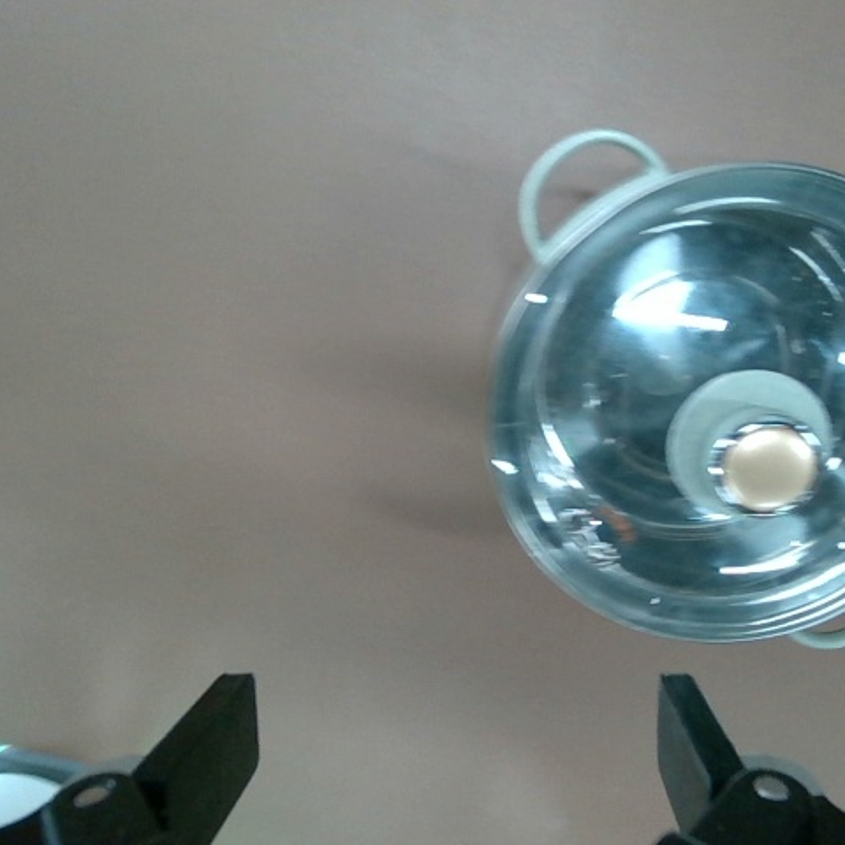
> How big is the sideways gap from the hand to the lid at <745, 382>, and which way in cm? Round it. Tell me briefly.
12 cm right.
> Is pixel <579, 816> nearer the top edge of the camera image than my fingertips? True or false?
False.
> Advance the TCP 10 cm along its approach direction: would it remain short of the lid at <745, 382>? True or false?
true
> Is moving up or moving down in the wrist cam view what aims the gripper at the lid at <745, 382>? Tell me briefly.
Shift up, then it points at the lid at <745, 382>.
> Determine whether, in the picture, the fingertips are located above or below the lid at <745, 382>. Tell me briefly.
In the picture, the fingertips are below the lid at <745, 382>.
